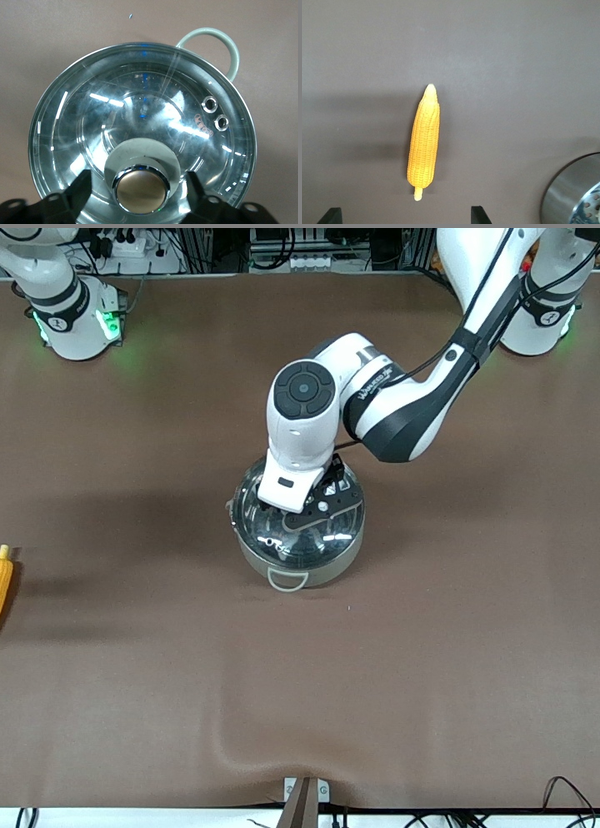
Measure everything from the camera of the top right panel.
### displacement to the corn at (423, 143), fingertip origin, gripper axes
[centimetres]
2 cm right, 1 cm up and 21 cm forward

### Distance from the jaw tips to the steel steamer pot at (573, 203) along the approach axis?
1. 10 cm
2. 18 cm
2. 18 cm

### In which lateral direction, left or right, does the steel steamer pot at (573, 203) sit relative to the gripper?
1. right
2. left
1. right

